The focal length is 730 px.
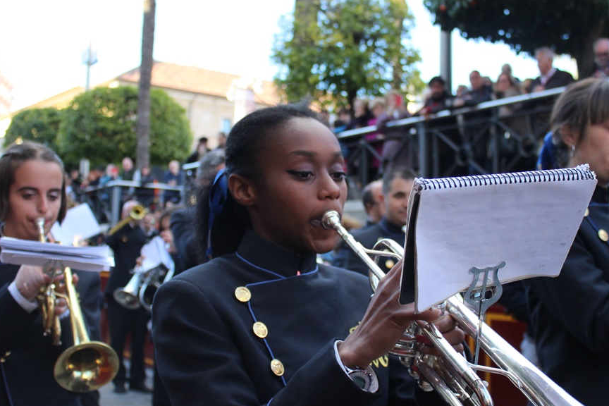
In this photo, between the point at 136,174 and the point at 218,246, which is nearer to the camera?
the point at 218,246

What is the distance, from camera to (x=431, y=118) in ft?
27.2

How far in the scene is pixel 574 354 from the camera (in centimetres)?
262

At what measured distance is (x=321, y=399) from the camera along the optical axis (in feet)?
5.45

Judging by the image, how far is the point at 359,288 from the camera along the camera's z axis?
2.35m

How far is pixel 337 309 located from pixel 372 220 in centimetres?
427

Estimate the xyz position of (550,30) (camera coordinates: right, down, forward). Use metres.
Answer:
(2.98, -2.09, 8.78)

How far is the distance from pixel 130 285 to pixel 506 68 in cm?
499

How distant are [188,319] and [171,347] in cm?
8

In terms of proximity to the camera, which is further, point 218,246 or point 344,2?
point 344,2

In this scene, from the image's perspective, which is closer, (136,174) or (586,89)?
(586,89)

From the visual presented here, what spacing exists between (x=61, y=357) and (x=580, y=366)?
6.58 feet

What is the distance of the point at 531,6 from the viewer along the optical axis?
8139 millimetres

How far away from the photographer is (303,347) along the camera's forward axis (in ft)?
6.64

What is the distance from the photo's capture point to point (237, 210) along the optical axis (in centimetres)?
226

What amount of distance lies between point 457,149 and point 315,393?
261 inches

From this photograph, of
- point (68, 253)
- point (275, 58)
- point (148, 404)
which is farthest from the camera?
point (275, 58)

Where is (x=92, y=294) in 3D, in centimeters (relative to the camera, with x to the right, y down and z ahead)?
(-101, 44, 347)

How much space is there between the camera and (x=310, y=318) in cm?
210

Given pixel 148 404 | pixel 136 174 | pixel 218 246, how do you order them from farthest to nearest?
pixel 136 174 > pixel 148 404 > pixel 218 246

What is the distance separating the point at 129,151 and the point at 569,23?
1509 cm

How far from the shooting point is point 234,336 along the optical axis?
6.41ft

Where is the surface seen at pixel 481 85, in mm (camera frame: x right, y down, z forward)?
(2103, -1392, 8600)
